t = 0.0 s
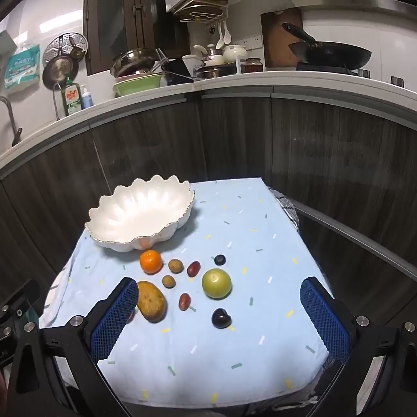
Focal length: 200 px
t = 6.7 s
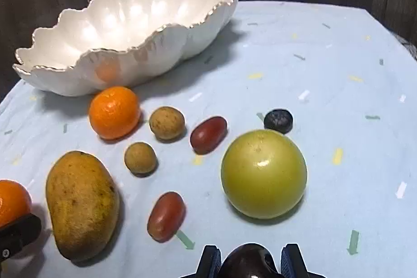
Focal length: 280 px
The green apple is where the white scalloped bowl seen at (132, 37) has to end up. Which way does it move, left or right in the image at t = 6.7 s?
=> right
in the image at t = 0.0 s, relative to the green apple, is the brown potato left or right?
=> left
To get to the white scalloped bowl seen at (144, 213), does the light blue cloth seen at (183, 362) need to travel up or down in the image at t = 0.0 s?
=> up
